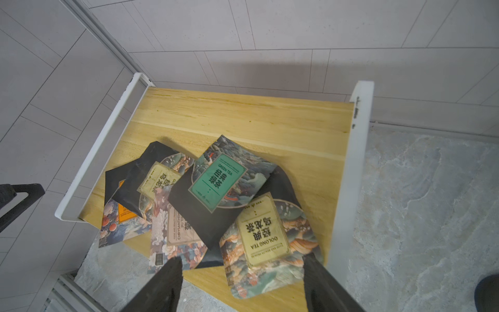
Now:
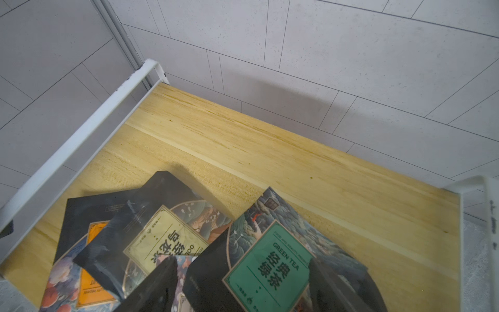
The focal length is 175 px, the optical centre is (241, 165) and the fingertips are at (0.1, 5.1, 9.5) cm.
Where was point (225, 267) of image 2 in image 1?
[190, 183]
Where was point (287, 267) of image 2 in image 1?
[225, 175]
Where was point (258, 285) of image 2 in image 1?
[208, 188]
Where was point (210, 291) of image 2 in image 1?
[182, 197]
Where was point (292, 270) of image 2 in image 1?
[228, 176]
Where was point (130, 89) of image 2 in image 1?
[127, 96]
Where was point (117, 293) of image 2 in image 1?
[137, 211]
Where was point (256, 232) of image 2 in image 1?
[209, 161]
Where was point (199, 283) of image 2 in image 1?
[176, 195]
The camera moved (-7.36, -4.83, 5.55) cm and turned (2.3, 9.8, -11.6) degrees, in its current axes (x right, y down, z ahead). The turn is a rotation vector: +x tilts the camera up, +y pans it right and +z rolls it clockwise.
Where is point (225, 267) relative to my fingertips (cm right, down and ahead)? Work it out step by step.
In image 1: (190, 183)
Lens distortion: small
With the camera's turn undone = (190, 183) rotated by (-2.3, -9.8, 11.6) degrees = (152, 177)
Parallax in y = 177 − 267 = -90 px
Pixels from centre = 177 − 165 = 12 px
Depth = (focal length × move down − pixels from centre × move ahead) ÷ parallax = (175 × (-4.83) − 12 × 5.55) ÷ (-90) = (-845.25 − 66.6) ÷ (-90) = -911.85 ÷ (-90) = 10.1 cm
Right of the camera ≈ -0.9 cm
Down from the camera ≈ 5.5 cm
Offset = (right, down, depth) − fingertips = (-0.9, 5.5, 10.1) − (0.1, 5.1, 9.5) = (-1.0, 0.4, 0.6) cm
Between the fingers? yes
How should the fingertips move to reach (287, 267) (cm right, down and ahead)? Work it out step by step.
In image 1: (225, 175)
Lens distortion: small
With the camera's turn undone = (225, 175) rotated by (-2.3, -9.8, 11.6) degrees = (192, 176)
Parallax in x = 192 − 287 = -95 px
Pixels from centre = 192 − 241 = -49 px
Depth = (focal length × move right − pixels from centre × move ahead) ÷ parallax = (175 × (-7.36) − (-49) × 5.55) ÷ (-95) = (-1288 − (-271.95)) ÷ (-95) = -1016.05 ÷ (-95) = 10.7 cm
Right of the camera ≈ 2.8 cm
Down from the camera ≈ 5.8 cm
Offset = (right, down, depth) − fingertips = (2.8, 5.8, 10.7) − (0.1, 5.1, 9.5) = (2.7, 0.7, 1.2) cm
Between the fingers? maybe
